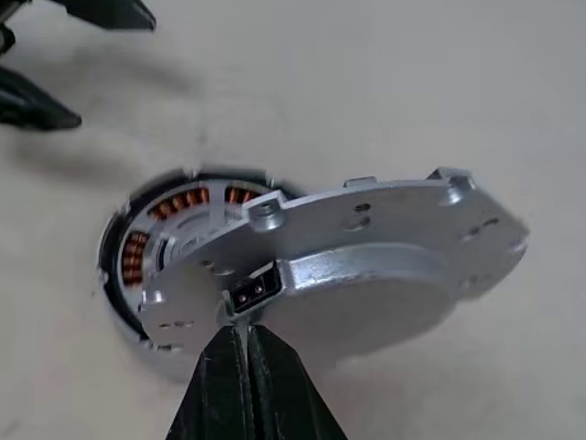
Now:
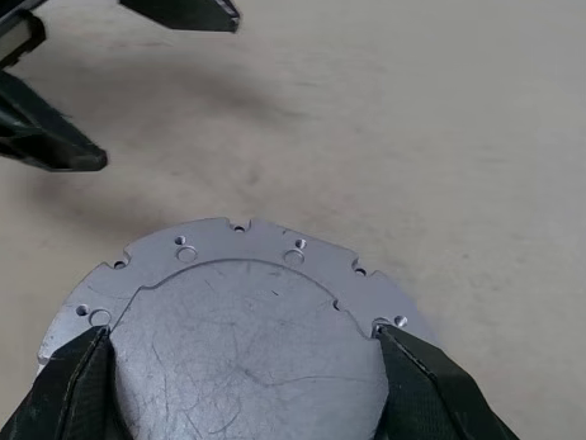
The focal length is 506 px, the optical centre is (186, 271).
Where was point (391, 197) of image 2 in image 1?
[274, 133]
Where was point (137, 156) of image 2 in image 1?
[92, 124]
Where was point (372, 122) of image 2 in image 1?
[259, 83]
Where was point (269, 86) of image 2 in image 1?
[183, 64]
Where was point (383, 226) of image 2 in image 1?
[270, 152]
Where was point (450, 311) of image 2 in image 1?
hidden
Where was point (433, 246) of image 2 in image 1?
[303, 161]
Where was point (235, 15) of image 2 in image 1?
[152, 19]
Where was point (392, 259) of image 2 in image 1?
[277, 172]
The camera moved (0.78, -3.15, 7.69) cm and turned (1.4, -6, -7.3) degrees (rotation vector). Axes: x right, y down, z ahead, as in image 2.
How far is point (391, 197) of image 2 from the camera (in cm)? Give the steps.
Same point in image 1: (274, 133)
Lens distortion: small
Without the rotation = (274, 133) rotated by (-1.4, 6, 7.3) degrees = (346, 159)
Parallax in x = 346 - 391 = -45 px
Pixels from centre = 346 - 186 = 160 px
Depth = (focal length * move right - pixels from centre * move ahead) / parallax = (506 * 0.78 - 160 * 7.69) / (-45) = (394.68 - 1230.4) / (-45) = -835.72 / (-45) = 18.6 cm
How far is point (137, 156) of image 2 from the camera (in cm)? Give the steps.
Same point in image 1: (92, 124)
Lens distortion: small
Without the rotation = (92, 124) rotated by (-1.4, 6, 7.3) degrees = (164, 132)
Parallax in x = 164 - 137 = 27 px
Pixels from centre = 164 - 186 = -22 px
Depth = (focal length * move right - pixels from centre * move ahead) / parallax = (506 * 0.78 - (-22) * 7.69) / 27 = (394.68 - (-169.18)) / 27 = 563.86 / 27 = 20.9 cm
